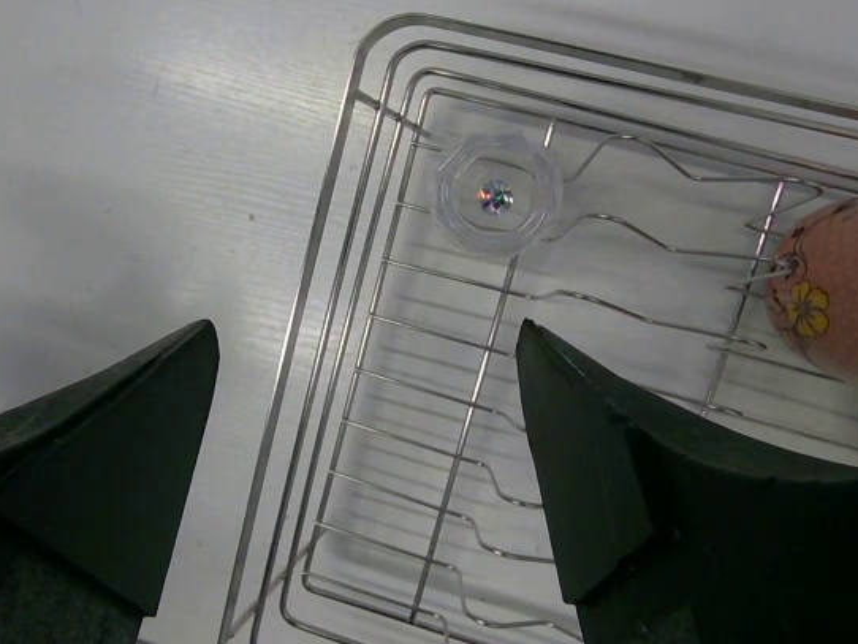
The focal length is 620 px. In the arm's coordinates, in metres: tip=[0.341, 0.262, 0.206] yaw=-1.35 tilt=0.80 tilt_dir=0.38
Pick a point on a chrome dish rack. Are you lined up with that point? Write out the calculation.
Chrome dish rack: pixel (402, 518)
Going straight down, the gripper lands at: (436, 263)
Offset right in the image ≈ -0.019 m
Offset up in the image ≈ -0.147 m
Image right, in the arm's axes = (cos(yaw), sin(yaw)) = (cos(-1.35), sin(-1.35)) = (0.219, -0.976)
Image up, in the arm's axes = (-sin(yaw), cos(yaw)) = (0.976, 0.219)
Move = offset right · image right + offset up · image up = -0.019 · (0.219, -0.976) + (-0.147) · (0.976, 0.219) = (-0.148, -0.014) m
Goal = tip + move = (0.341, 0.262) + (-0.148, -0.014) = (0.193, 0.248) m
Distance to move = √((-0.148)² + (-0.014)²) = 0.149 m
Lined up (within 0.02 m)? 0.149 ≥ 0.02, so no
